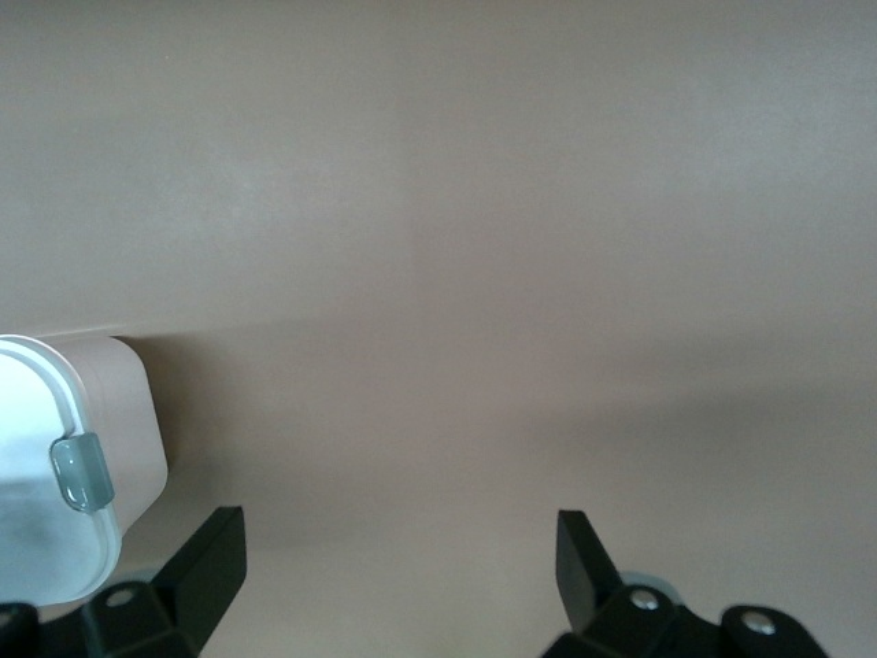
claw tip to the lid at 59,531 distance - 43 centimetres
